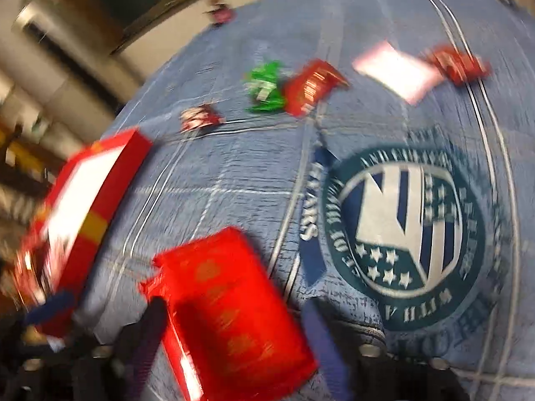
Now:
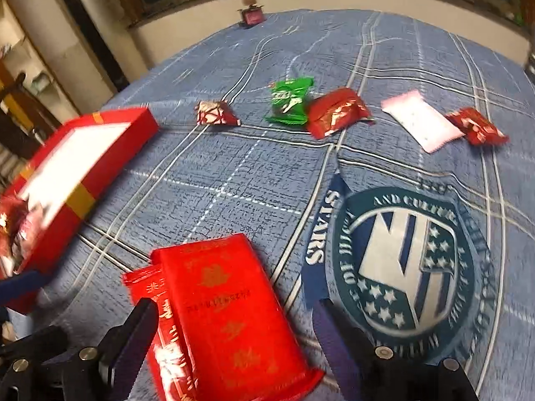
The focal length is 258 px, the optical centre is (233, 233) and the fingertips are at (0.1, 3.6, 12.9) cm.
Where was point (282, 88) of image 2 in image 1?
[256, 77]
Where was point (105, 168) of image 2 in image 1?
[110, 192]
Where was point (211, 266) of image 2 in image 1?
[205, 261]
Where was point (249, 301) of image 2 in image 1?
[242, 288]
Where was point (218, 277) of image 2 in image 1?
[212, 271]
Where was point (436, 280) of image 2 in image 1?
[439, 231]
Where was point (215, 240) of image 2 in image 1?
[209, 236]
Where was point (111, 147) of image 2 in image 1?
[110, 172]
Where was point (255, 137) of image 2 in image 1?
[240, 130]
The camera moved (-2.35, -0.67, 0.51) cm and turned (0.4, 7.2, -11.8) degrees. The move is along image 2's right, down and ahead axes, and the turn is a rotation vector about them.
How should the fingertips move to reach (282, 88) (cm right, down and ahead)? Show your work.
In image 1: (256, 77)
Lens distortion: large, but it has little effect on this depth
Corrected for the turn = (256, 77) rotated by (-0.4, -7.2, 11.8) degrees = (254, 86)
Shift in x = 254 - 282 = -28 px
Pixels from centre = 254 - 233 = 21 px
Depth = (focal length * move right - pixels from centre * move ahead) / shift = (258 * (-2.35) - 21 * 0.51) / (-28) = (-606.3 - 10.71) / (-28) = -617.01 / (-28) = 22.0 cm
Right of the camera: about 4.7 cm
Down from the camera: about -14.1 cm
From the fingertips = (right, down, depth) - fingertips = (4.7, -14.1, 22.0) - (0.1, 3.6, 12.9) = (4.6, -17.7, 9.1) cm
Would closing now pinch that exact spot? no
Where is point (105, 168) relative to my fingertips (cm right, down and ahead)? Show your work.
In image 1: (110, 192)
Lens distortion: too large to triangulate
Depth: about 23.3 cm
Right of the camera: about -13.0 cm
Down from the camera: about -6.6 cm
From the fingertips = (right, down, depth) - fingertips = (-13.0, -6.6, 23.3) - (0.1, 3.6, 12.9) = (-13.1, -10.2, 10.4) cm
Would closing now pinch that exact spot? no
